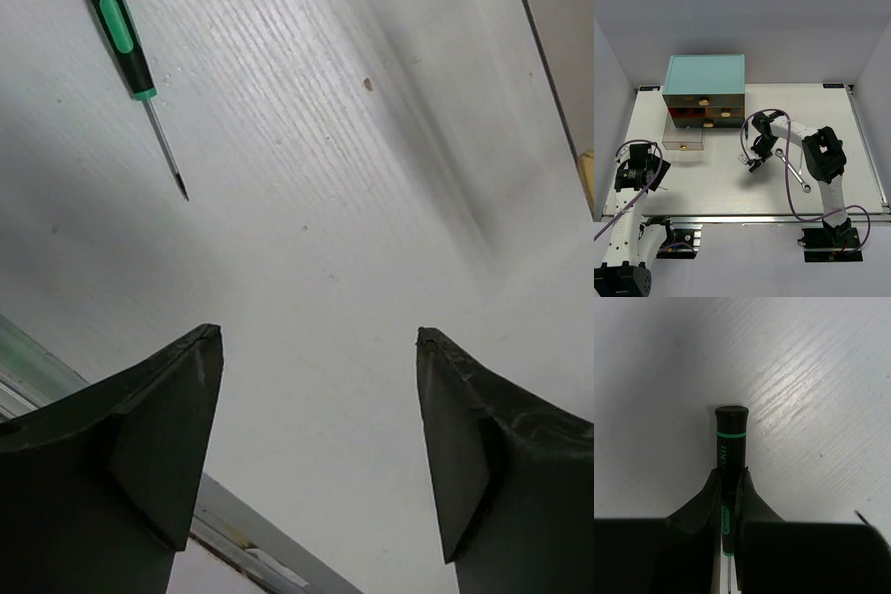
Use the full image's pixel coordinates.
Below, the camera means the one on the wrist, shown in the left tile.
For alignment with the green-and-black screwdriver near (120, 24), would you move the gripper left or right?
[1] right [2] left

2

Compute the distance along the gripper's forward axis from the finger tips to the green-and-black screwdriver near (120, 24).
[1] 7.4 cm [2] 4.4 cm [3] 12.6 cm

3

